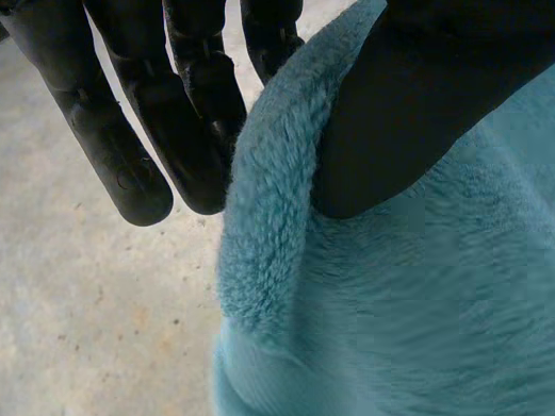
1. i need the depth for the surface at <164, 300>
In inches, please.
24in.
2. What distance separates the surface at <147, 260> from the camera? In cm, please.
66cm from the camera.
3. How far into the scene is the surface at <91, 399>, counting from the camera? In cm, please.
Roughly 56cm.
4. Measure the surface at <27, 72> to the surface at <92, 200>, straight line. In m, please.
I'd say 0.53m.
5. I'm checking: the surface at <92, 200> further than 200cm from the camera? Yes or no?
no
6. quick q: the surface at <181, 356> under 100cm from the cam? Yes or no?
yes
